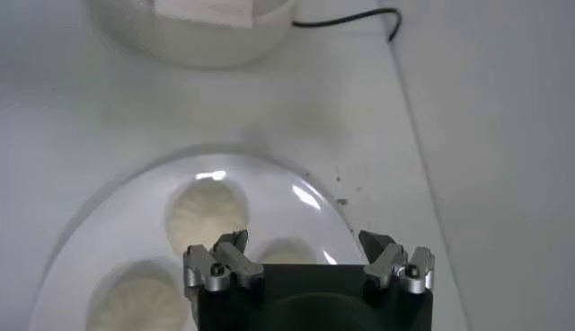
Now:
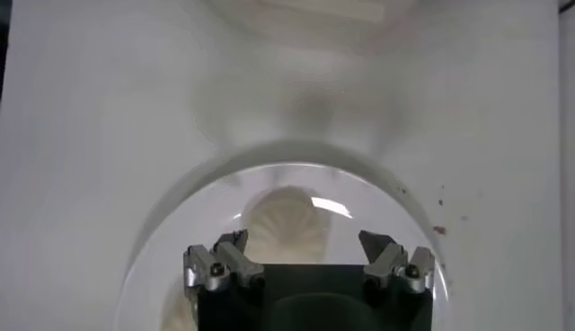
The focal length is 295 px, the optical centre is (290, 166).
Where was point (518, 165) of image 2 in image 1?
[392, 148]
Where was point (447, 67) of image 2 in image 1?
[329, 80]
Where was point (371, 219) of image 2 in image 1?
[284, 196]
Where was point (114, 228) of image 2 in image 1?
[35, 230]
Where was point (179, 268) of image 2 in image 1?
[107, 258]
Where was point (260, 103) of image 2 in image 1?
[179, 110]
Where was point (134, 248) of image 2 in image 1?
[58, 247]
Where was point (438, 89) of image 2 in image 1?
[324, 95]
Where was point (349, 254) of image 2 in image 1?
[269, 229]
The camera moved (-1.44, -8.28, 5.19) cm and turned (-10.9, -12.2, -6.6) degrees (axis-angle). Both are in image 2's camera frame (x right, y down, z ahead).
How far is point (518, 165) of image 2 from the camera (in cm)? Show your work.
In image 1: (392, 148)
Lens distortion: small
Without the rotation = (392, 148) rotated by (10.9, 12.2, 6.6) degrees = (479, 103)
Disparity in y = 103 - 165 = -62 px
Pixels from centre = 103 - 166 = -63 px
Depth = (focal length · move down - pixels from centre · move ahead) / disparity = (295 · (-8.28) - (-63) · 5.19) / (-62) = (-2442.6 - (-326.97)) / (-62) = -2115.63 / (-62) = 34.1 cm
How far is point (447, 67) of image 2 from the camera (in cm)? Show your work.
In image 1: (329, 80)
Lens distortion: small
Without the rotation = (329, 80) rotated by (10.9, 12.2, 6.6) degrees = (417, 17)
Disparity in y = 17 - 67 = -50 px
Pixels from centre = 17 - 166 = -149 px
Depth = (focal length · move down - pixels from centre · move ahead) / disparity = (295 · (-8.28) - (-149) · 5.19) / (-50) = (-2442.6 - (-773.31)) / (-50) = -1669.29 / (-50) = 33.4 cm
